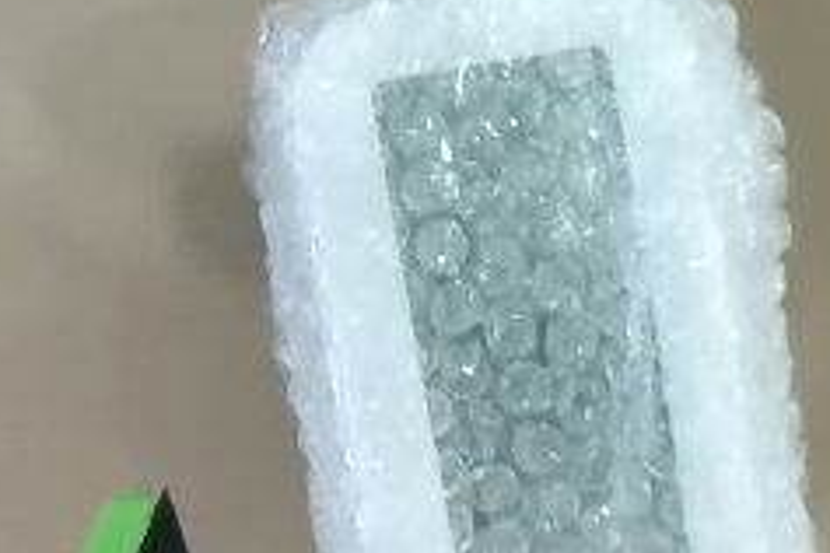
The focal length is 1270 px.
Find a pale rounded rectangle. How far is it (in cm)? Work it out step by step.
Pixel: (376, 22)
Edge pixels: (288, 386), (777, 319)
Apparent size = √((777 − 288)² + (386 − 319)²) = 494 px
Real size ≈ 8.5 cm
Depth = focal length × real size / apparent size = 1270 × 8.5 / 494 = 21.9 cm
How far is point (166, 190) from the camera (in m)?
0.262
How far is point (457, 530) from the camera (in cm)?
20.7
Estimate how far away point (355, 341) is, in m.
0.205
